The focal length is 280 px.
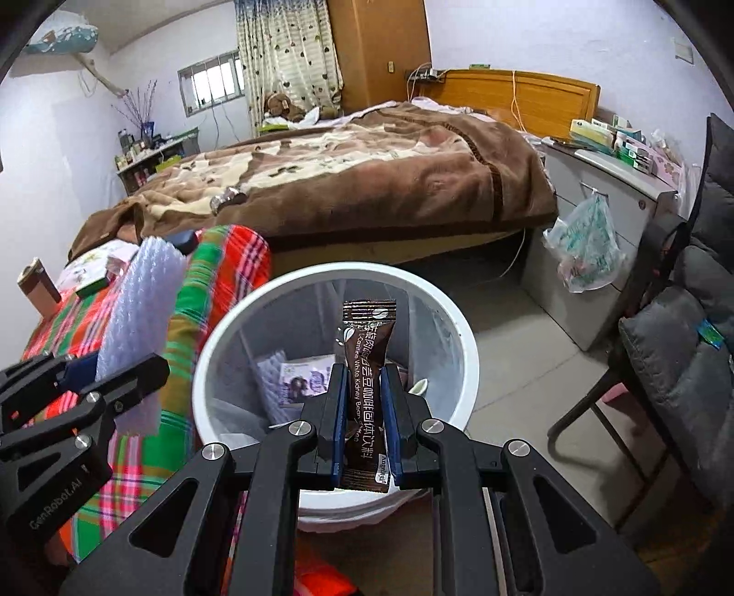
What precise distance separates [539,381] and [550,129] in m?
0.98

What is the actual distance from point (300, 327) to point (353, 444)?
23.4 centimetres

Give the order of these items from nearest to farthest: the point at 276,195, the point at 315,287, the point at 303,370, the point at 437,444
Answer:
the point at 437,444 → the point at 303,370 → the point at 315,287 → the point at 276,195

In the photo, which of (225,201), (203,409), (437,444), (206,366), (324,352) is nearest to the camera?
(437,444)

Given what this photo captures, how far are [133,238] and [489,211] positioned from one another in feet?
3.59

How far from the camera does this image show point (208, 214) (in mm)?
697

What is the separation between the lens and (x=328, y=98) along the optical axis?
6.825ft

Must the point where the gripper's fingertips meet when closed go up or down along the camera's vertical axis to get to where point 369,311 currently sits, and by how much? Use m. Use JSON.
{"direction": "up", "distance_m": 0.033}

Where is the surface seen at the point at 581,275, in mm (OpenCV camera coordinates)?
(593, -76, 581)

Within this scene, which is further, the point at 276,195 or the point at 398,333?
the point at 276,195

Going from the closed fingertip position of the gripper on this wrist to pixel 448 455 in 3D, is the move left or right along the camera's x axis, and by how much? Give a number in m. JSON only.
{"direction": "right", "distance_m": 0.022}

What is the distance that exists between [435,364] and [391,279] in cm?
9.6

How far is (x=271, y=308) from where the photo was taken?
292 mm

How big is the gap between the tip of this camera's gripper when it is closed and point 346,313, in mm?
33

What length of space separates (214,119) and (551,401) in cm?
306.9

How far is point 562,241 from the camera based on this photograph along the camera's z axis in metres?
0.62

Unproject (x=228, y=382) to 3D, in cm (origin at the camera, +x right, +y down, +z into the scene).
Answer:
(-12.5, 7.4, 24.2)

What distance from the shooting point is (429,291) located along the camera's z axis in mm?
254

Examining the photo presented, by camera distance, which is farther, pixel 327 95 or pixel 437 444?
pixel 327 95

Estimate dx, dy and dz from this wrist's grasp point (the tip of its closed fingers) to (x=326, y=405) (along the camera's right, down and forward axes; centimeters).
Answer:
(-1.2, -0.3, -4.1)

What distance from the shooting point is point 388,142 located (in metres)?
1.01

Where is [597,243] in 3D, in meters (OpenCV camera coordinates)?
(0.604, -0.154, 0.513)

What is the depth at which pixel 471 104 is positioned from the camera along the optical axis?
1.20m

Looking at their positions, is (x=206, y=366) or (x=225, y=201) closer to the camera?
(x=206, y=366)

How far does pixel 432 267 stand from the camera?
855 mm

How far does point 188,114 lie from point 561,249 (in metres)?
2.98

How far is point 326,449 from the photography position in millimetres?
71
